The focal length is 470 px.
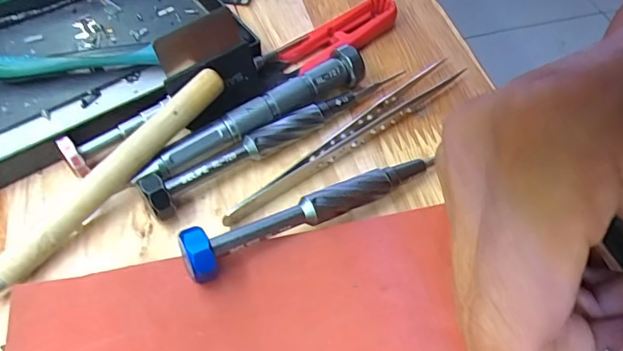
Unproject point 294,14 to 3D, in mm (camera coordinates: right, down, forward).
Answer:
(-9, -85, 248)

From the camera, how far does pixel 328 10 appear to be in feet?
0.838

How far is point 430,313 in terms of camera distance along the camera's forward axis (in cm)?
15.2

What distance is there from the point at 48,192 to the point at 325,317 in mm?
117

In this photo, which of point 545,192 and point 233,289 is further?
point 233,289

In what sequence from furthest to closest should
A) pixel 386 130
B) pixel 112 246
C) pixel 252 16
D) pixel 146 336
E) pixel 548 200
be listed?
pixel 252 16 → pixel 386 130 → pixel 112 246 → pixel 146 336 → pixel 548 200

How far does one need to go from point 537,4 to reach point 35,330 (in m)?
1.741

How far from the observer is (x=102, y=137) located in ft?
0.600

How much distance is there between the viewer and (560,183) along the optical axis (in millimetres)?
93

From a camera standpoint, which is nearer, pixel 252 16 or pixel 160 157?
pixel 160 157

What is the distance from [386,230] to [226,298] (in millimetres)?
61

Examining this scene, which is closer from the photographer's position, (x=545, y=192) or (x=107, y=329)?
(x=545, y=192)

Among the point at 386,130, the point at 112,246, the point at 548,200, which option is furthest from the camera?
the point at 386,130

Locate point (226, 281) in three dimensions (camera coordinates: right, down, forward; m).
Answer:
(-0.028, 0.035, 0.156)

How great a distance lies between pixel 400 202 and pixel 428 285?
38 millimetres

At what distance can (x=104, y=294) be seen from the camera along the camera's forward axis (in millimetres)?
152

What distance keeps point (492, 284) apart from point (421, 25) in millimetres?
186

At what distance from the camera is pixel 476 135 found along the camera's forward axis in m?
0.116

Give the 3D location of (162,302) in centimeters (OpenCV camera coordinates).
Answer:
(-4.8, 4.1, 15.2)

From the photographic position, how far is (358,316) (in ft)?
0.492

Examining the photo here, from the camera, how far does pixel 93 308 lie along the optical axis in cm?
14.9

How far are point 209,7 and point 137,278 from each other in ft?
0.477

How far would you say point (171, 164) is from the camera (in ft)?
0.594
